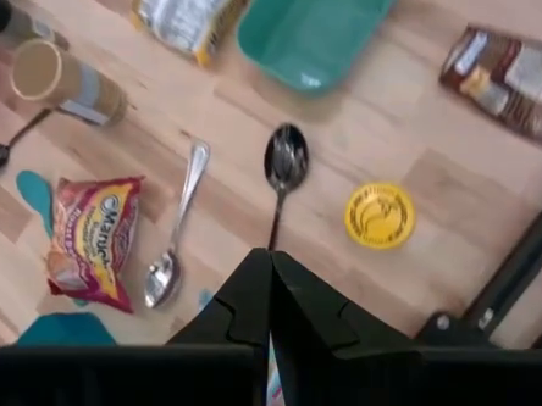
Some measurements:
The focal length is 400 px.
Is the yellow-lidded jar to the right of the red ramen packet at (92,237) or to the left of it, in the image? right
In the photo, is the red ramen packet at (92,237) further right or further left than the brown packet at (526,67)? left
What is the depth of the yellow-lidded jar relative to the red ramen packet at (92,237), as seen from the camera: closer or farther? closer
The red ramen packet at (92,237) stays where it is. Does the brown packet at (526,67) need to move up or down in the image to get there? down
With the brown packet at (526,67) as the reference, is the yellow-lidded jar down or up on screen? down
